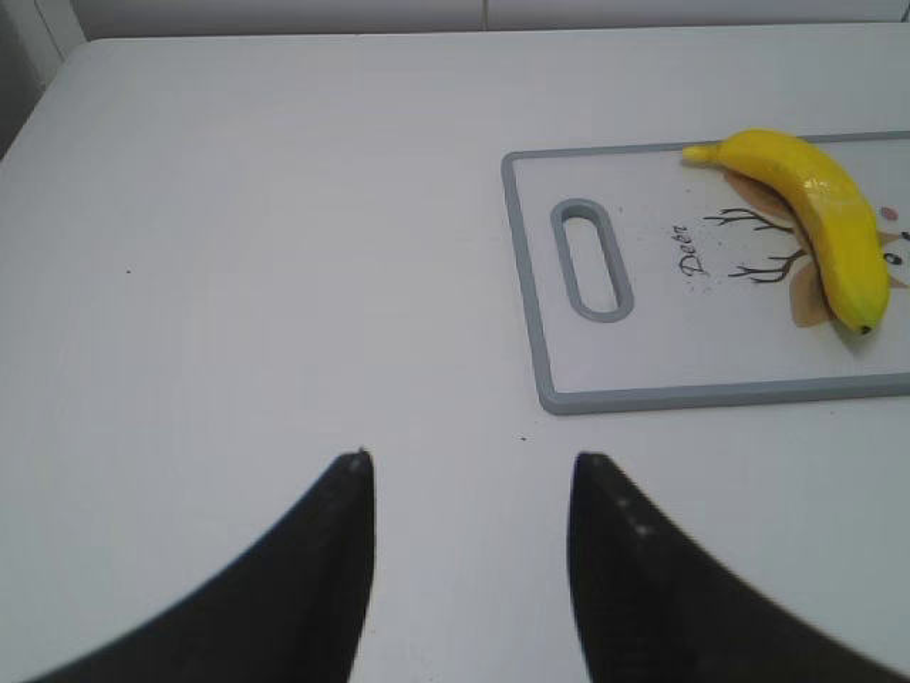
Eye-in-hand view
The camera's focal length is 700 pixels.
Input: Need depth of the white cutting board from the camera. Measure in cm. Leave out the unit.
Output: 43.1
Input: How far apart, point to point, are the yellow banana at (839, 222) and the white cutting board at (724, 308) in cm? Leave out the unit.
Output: 8.9
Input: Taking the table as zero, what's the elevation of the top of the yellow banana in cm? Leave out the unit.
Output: 3.7
